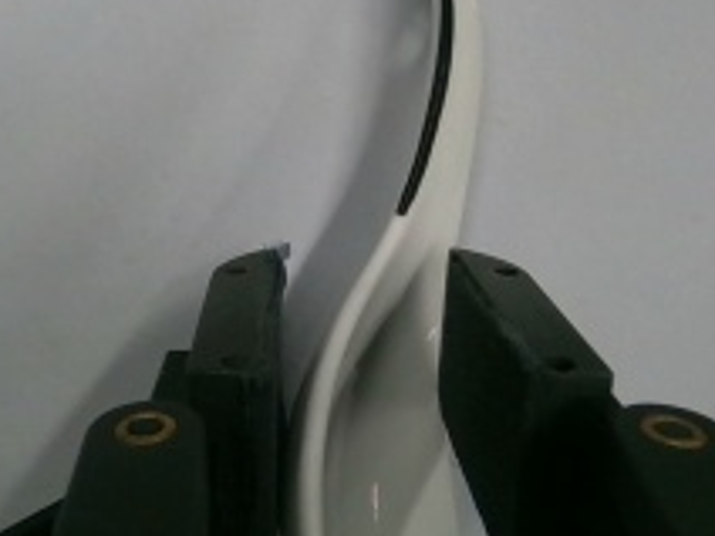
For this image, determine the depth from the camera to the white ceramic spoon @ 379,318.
10.0 centimetres
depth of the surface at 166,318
11.5 centimetres
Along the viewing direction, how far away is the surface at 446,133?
13.0 centimetres
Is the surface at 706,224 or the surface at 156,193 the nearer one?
the surface at 156,193
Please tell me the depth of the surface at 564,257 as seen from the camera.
13.4 centimetres
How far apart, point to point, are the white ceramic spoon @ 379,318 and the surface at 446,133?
4.4 centimetres
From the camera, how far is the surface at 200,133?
12.6 centimetres
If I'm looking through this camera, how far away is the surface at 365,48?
13.9 centimetres
